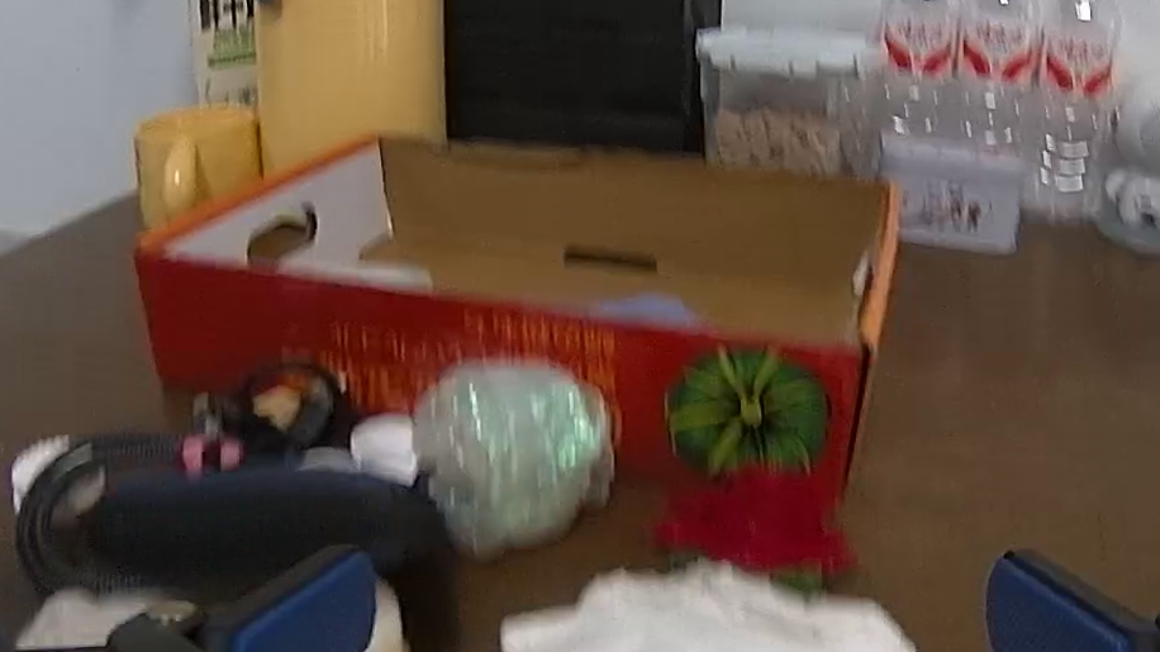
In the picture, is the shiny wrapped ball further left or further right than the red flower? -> left
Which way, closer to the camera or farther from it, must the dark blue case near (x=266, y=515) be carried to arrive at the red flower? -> farther
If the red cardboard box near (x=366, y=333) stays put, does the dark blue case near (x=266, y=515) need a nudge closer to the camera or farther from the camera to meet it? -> farther
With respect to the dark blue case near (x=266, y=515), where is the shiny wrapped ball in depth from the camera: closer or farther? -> farther
